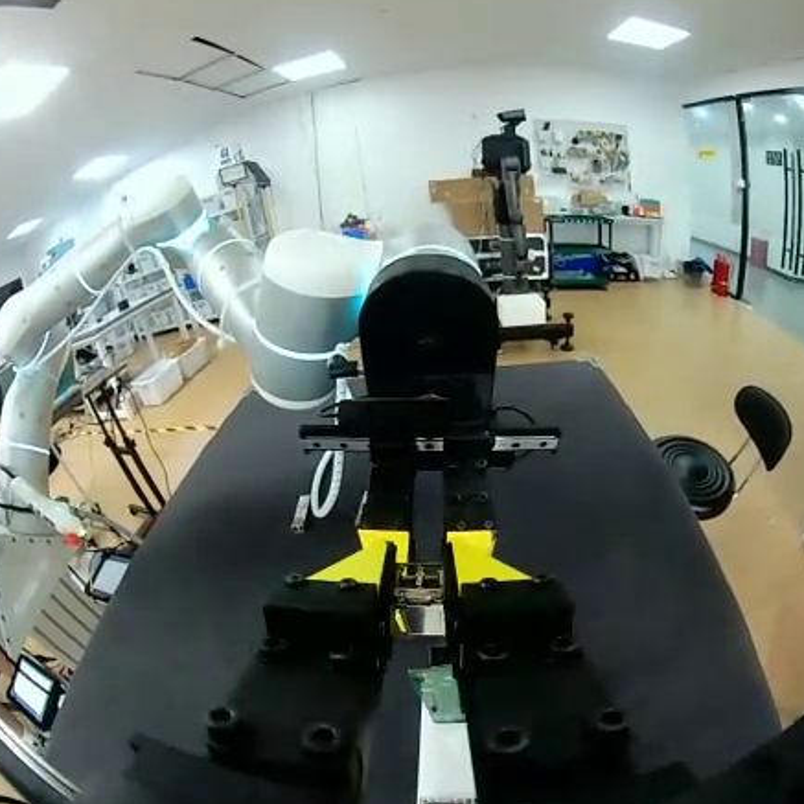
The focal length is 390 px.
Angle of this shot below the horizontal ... 31°
